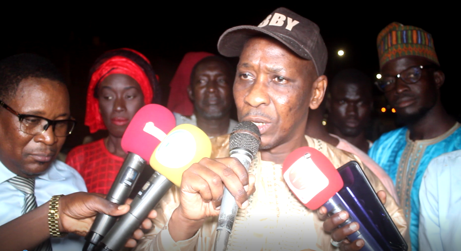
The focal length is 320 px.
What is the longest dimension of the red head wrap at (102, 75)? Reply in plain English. 27.4 cm, roughly.
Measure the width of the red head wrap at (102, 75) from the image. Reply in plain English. 19.2 cm
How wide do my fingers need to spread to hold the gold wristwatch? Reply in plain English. I'd say 1.8 cm.
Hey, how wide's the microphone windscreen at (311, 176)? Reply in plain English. Roughly 9.3 cm.
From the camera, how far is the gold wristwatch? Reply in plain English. Approximately 54.9 cm.
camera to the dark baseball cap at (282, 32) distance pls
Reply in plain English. The depth is 60.3 cm.
